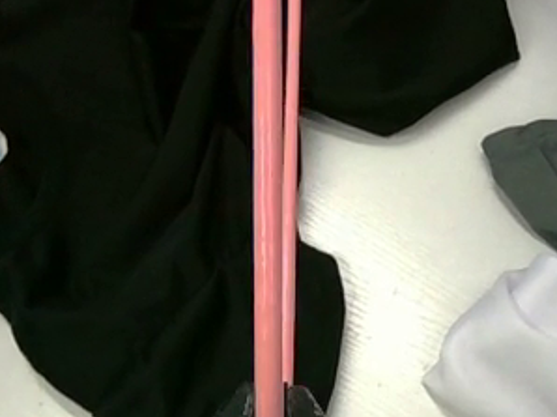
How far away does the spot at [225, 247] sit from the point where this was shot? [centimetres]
Roughly 46 cm
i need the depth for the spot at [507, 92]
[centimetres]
Roughly 50 cm
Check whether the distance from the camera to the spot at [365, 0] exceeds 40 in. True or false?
False
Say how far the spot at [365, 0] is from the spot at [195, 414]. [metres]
Roughly 0.28 m
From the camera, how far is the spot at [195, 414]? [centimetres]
Roughly 42 cm
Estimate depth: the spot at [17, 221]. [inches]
Roughly 19 in
